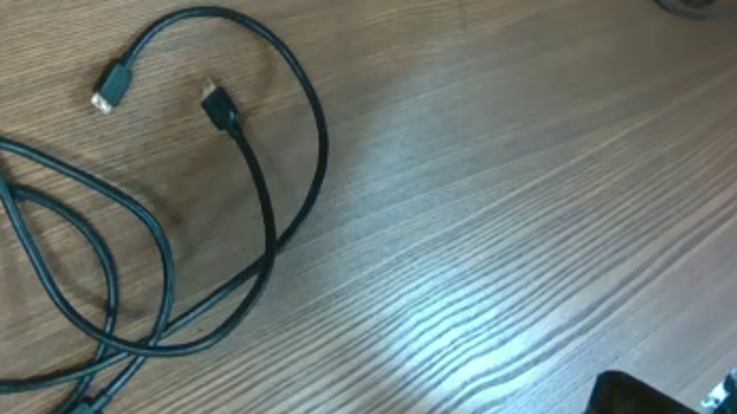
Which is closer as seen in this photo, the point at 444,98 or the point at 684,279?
the point at 444,98

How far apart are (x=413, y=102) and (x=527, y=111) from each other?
4.52 inches

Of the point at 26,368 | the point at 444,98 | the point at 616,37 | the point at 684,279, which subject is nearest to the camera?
the point at 26,368

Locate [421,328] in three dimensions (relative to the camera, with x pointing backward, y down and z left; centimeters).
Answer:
(-48.9, 8.2, -3.4)

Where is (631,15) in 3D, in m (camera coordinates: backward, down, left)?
(-0.619, -0.166, -0.224)

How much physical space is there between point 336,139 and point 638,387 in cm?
35.3

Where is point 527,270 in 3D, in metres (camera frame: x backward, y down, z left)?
(-0.553, 0.047, -0.118)

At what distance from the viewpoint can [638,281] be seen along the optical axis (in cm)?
64.1

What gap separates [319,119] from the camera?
0.40 meters

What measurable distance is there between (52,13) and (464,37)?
0.944ft

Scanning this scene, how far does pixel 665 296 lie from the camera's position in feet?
2.20

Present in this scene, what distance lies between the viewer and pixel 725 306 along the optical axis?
734mm

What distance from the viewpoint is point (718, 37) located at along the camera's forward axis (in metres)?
0.70

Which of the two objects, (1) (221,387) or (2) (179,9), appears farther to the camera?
(1) (221,387)

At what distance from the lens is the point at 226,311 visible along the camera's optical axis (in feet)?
1.30

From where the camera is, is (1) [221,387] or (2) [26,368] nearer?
(2) [26,368]

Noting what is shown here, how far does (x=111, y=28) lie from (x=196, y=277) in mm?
144

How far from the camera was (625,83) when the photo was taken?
2.026 feet

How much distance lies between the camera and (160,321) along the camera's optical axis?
36.0cm

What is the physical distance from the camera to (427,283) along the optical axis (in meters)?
0.49

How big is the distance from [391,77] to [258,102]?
103mm

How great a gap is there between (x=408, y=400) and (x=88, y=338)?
0.23 meters

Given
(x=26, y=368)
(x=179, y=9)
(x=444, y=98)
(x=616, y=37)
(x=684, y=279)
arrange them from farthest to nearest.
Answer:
(x=684, y=279) > (x=616, y=37) > (x=444, y=98) > (x=179, y=9) > (x=26, y=368)
